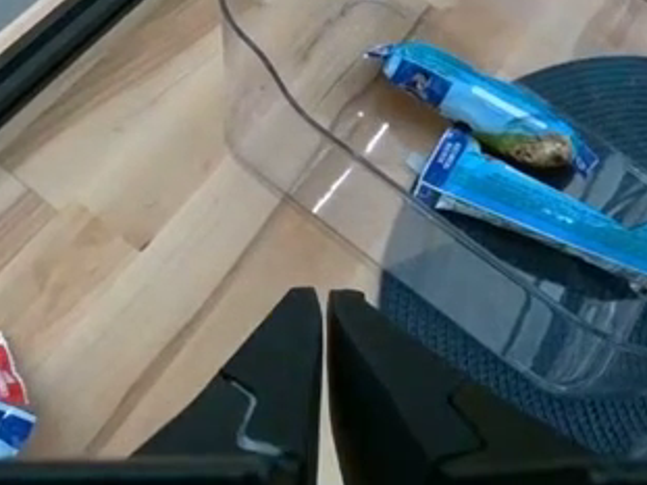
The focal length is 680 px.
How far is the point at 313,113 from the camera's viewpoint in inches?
14.27

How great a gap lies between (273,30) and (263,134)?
0.068 meters

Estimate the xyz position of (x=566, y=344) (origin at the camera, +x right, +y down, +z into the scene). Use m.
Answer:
(0.118, 0.049, 0.346)

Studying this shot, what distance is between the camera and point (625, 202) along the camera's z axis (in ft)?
1.243

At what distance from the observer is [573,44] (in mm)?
421

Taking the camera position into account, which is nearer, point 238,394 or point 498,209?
point 238,394

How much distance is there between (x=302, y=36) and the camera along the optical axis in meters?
0.378

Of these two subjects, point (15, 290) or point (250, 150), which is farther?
point (250, 150)

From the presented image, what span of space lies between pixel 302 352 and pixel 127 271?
24.6 cm

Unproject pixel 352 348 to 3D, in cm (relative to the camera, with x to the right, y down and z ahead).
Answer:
(0.3, 1.3, 8.5)

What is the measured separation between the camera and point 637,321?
1.162 ft

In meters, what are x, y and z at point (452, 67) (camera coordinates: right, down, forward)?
(0.067, -0.092, 0.356)

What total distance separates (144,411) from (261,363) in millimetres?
234

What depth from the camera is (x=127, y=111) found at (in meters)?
0.338

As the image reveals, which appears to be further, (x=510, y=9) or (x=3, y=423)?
(x=510, y=9)

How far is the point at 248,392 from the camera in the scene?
0.230ft

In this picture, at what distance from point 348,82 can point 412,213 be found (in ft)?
0.276

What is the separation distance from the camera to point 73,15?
1.107 feet

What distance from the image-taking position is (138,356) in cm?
29.9

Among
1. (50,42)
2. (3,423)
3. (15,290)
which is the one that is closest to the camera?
(3,423)

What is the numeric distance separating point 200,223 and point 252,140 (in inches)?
2.14

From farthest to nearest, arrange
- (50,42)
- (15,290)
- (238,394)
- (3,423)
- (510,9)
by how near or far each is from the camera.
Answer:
1. (510,9)
2. (50,42)
3. (15,290)
4. (3,423)
5. (238,394)

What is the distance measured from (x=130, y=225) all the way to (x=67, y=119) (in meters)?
0.066
